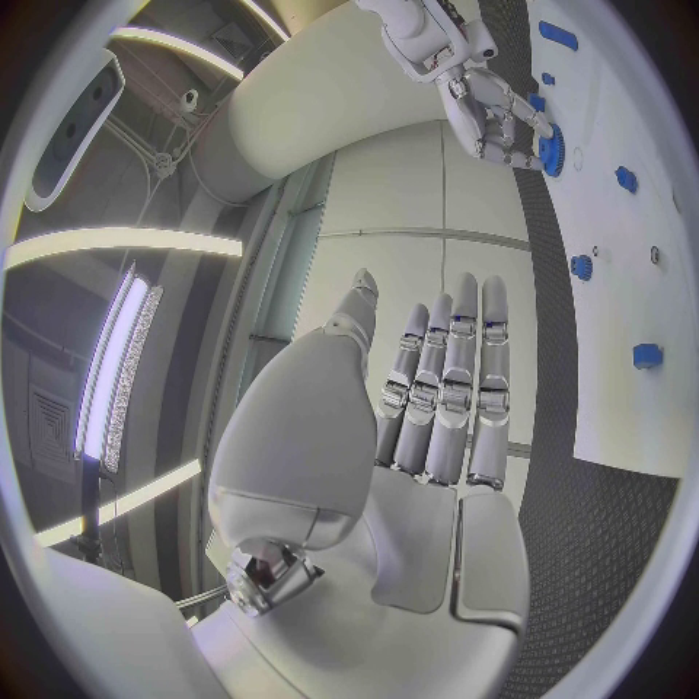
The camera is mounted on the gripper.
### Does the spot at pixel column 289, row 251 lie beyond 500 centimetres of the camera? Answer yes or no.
No

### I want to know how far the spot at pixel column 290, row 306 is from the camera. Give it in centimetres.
172.0 centimetres

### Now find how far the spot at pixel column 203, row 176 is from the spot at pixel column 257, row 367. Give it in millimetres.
1462 millimetres

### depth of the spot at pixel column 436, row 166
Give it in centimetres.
98.2 centimetres

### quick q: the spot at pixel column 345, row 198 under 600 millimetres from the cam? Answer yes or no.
No

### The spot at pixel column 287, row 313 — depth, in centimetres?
172.6 centimetres

